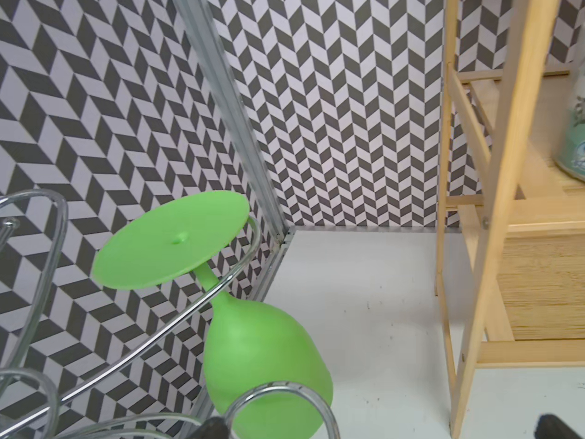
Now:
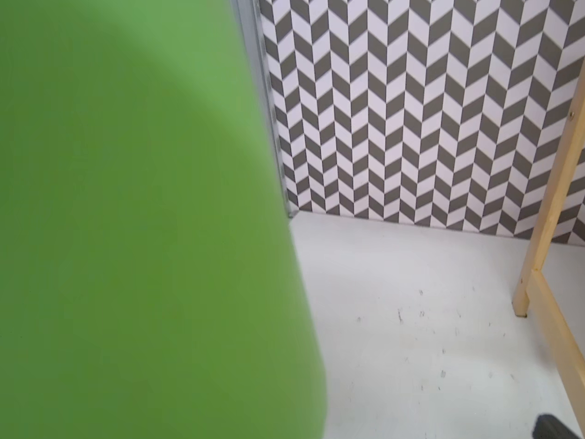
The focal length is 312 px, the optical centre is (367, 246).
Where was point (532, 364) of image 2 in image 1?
[438, 324]
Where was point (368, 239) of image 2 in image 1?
[346, 247]
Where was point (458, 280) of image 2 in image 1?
[403, 274]
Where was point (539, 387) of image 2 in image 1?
[439, 337]
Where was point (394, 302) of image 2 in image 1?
[365, 296]
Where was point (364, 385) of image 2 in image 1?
[351, 350]
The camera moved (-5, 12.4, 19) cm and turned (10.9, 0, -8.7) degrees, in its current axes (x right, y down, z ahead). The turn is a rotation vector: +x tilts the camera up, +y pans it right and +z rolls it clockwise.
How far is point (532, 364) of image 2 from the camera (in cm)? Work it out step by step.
Same point in image 1: (438, 324)
Lens distortion: small, but non-square pixels can throw off triangulation
Depth ≈ 25.3 cm
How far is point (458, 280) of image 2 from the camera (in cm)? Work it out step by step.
Same point in image 1: (403, 274)
Lens distortion: small
With the camera's turn undone = (403, 274) rotated by (-10.9, 0, 8.7) degrees = (395, 341)
Disparity in x = 395 - 458 = -63 px
Pixels from centre = 395 - 367 = 28 px
Depth = (focal length × move right - pixels from centre × move ahead) / disparity = (312 × (-5) - 28 × 19) / (-63) = (-1560 - 532) / (-63) = -2092 / (-63) = 33.2 cm
